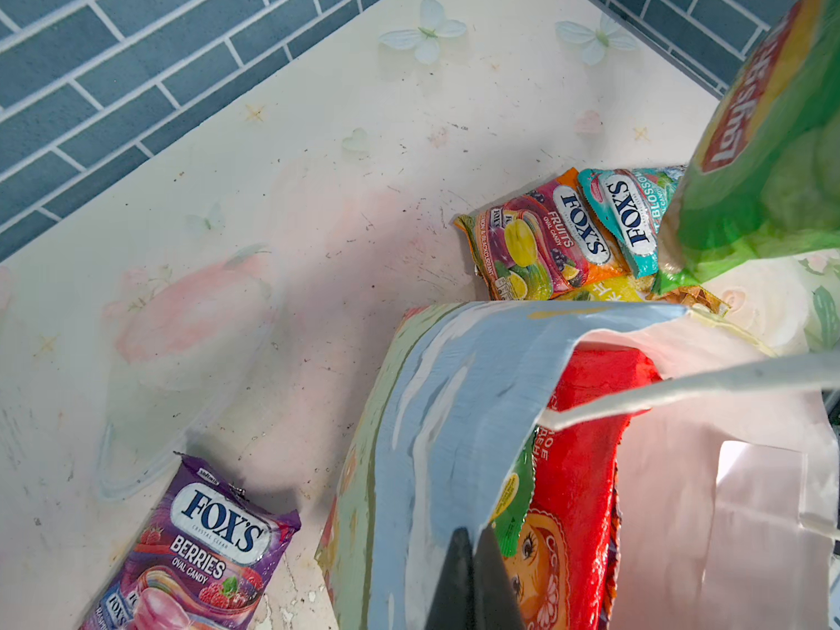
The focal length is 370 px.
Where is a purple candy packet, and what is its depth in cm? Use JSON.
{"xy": [192, 577], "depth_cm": 31.1}
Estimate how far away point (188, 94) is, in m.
0.451
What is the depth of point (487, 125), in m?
0.470
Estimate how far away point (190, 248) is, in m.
0.418
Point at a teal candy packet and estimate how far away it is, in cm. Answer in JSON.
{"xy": [627, 195], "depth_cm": 38.6}
